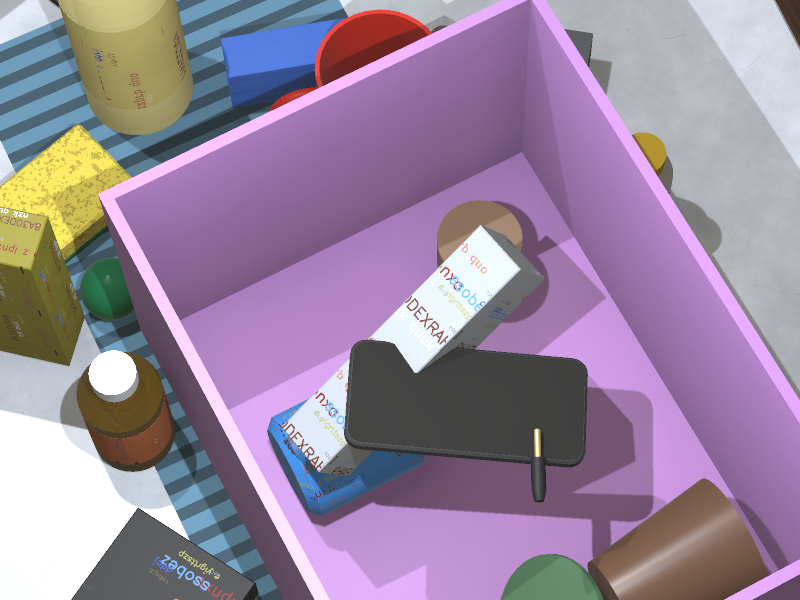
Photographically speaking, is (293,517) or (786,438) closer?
(786,438)

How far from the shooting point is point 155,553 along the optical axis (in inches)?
62.90

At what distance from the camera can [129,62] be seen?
5.390 feet

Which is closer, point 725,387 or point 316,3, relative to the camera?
point 725,387

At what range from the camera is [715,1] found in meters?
1.775

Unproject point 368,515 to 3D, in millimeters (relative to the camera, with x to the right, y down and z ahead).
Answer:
(-21, 142, 1629)

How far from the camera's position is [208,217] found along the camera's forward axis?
61.71 inches

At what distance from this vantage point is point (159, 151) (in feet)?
5.698

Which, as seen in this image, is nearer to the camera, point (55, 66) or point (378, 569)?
point (378, 569)

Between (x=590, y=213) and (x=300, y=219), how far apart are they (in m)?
0.192

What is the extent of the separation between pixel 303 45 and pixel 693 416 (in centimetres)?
37.2

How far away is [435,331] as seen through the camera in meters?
1.502

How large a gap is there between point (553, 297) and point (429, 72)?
216 millimetres

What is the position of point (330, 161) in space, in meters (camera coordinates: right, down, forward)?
(-0.045, -0.089, 1.586)

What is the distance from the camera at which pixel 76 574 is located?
1.622 metres

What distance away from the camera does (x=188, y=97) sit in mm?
1744

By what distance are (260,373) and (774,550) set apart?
1.185 ft
